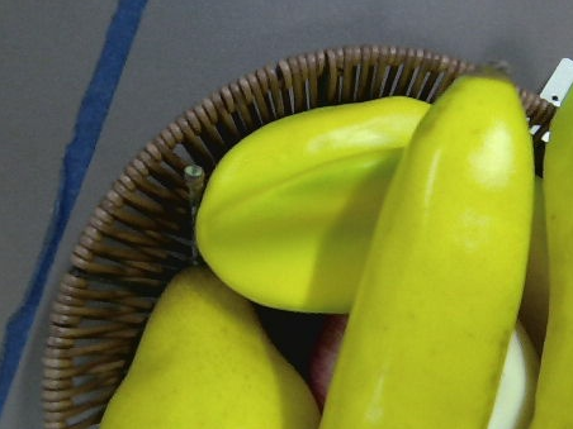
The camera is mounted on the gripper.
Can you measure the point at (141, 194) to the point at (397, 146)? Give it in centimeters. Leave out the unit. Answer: 8.6
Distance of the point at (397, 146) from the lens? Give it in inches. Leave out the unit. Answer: 7.3
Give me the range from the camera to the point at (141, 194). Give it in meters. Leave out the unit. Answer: 0.196
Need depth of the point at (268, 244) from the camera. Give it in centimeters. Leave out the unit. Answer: 17.6
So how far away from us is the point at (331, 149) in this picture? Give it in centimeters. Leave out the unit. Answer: 18.6
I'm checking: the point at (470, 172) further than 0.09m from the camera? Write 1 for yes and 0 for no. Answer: 1
